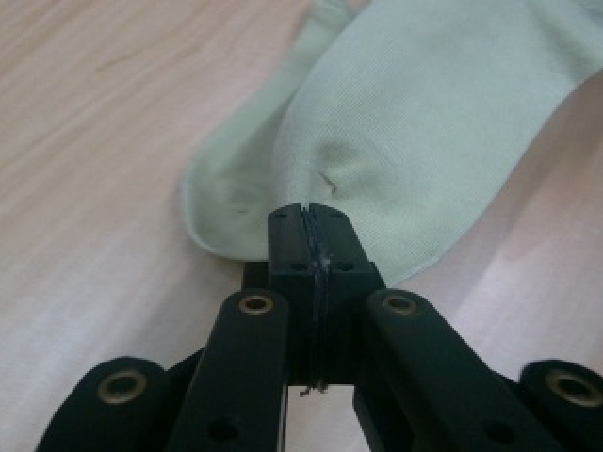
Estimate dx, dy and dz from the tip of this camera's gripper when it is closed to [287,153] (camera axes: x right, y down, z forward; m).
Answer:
(-0.004, -0.029, 0.007)

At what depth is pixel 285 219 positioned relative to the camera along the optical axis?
0.324 feet

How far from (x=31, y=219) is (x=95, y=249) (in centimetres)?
3.5

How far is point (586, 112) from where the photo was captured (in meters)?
0.234

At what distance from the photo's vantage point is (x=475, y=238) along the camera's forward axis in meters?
0.199

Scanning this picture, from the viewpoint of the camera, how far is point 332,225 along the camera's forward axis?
0.098 m

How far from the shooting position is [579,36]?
0.159 metres

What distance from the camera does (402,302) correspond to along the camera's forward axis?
0.076 m

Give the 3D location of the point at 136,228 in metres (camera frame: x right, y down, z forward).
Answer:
(-0.077, 0.001, 0.184)

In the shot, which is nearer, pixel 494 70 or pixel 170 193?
pixel 494 70

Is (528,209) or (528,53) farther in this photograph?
(528,209)

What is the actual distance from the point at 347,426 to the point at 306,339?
0.102 meters

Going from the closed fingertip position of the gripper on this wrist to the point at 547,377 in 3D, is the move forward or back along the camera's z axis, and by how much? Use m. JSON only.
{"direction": "back", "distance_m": 0.052}

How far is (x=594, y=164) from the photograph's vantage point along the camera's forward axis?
0.221 metres

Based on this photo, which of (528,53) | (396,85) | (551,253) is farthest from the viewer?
(551,253)

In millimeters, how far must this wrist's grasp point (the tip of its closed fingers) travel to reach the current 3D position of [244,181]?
90

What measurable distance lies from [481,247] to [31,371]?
204 millimetres

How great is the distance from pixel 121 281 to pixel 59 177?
6.3 cm

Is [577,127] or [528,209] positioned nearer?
[528,209]

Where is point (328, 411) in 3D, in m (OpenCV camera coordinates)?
(0.011, 0.074, 0.165)

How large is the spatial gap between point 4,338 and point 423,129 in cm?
18.3

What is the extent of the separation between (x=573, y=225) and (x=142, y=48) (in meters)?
0.241

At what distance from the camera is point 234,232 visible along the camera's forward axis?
18.3 centimetres

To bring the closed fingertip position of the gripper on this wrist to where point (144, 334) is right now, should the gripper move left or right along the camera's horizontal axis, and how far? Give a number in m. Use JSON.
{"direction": "left", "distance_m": 0.066}

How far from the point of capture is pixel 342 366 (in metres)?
0.083

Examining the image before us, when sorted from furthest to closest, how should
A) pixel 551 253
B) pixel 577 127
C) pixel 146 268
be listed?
1. pixel 577 127
2. pixel 551 253
3. pixel 146 268

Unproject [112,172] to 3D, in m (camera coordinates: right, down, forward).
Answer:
(-0.093, -0.026, 0.193)
